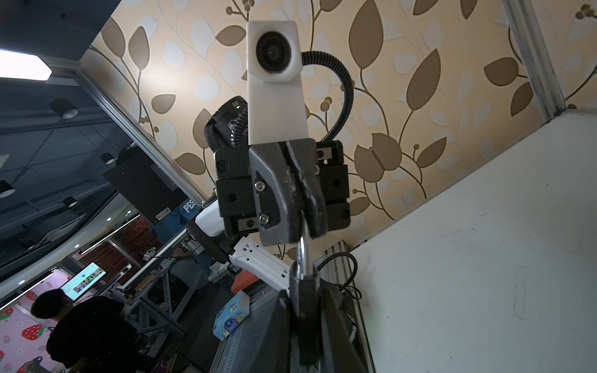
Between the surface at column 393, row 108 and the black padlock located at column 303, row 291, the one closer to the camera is the black padlock located at column 303, row 291.
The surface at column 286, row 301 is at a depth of 82 millimetres.
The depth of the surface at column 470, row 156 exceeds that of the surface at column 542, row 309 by 353 millimetres.
